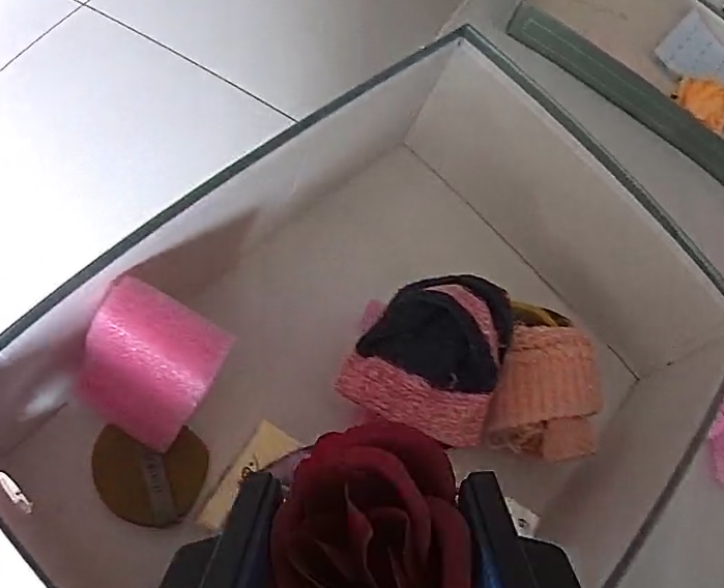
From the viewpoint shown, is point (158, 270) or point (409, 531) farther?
point (158, 270)

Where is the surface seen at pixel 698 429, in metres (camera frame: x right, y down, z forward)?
(0.138, 0.054, 0.231)

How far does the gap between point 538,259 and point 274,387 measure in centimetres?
16.1

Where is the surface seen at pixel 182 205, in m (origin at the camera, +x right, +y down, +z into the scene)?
(-0.060, -0.030, 0.207)

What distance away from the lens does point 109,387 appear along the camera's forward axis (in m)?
0.220

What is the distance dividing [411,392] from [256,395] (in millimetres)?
77

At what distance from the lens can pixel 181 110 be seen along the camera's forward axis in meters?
0.996

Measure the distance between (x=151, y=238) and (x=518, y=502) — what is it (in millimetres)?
210

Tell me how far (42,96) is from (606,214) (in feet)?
3.195

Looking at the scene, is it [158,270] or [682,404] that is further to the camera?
[682,404]

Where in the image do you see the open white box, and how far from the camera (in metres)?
(572, 136), 0.277 metres

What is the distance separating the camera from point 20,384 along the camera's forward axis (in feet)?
0.659

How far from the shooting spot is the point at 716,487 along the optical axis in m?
0.329

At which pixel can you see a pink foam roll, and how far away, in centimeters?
(151,360), 20.0 centimeters

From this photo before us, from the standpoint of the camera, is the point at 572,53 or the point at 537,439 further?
the point at 572,53

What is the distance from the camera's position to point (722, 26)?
0.517 metres

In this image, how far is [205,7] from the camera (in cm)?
111.0

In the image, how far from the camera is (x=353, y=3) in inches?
47.18

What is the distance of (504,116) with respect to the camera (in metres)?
0.299
